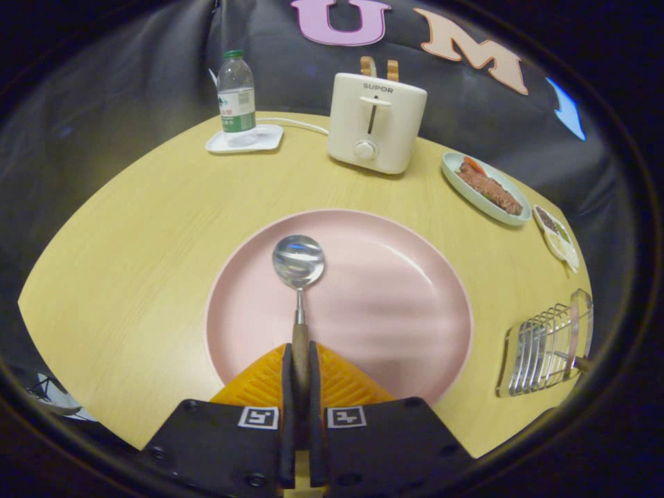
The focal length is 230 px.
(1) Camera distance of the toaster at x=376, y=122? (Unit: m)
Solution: Maybe 0.257m.
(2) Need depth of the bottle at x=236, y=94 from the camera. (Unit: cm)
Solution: Roughly 26.4cm from the viewpoint.
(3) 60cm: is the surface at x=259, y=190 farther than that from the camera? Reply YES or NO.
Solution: NO
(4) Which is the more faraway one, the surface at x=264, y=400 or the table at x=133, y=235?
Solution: The table at x=133, y=235 is the farther one.
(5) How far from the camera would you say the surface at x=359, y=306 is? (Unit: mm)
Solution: That's 190mm.
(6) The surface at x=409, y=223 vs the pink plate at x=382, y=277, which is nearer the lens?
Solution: I'd say the pink plate at x=382, y=277.
